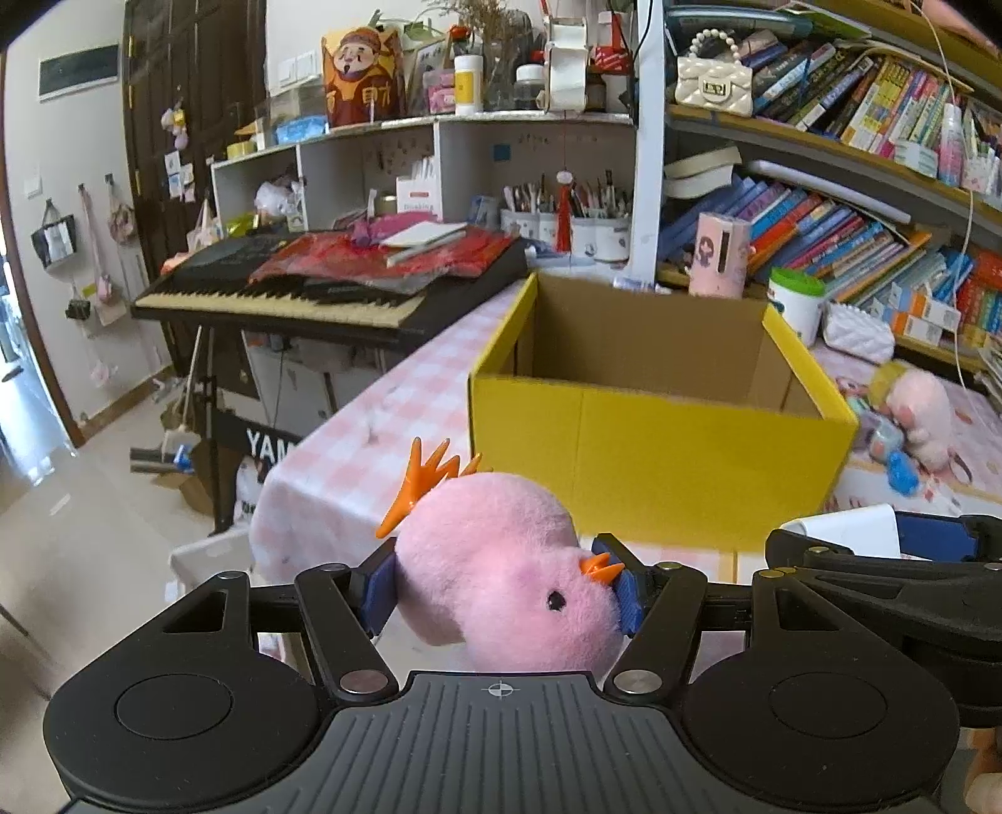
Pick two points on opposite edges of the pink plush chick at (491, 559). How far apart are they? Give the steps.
Physical size ≈ 5.5 cm
Edges: (397, 557), (607, 562)
Size in the image = √((607 - 397)² + (562 - 557)²) = 210 px
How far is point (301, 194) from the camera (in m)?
0.960
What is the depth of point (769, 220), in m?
0.652
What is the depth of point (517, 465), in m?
0.290
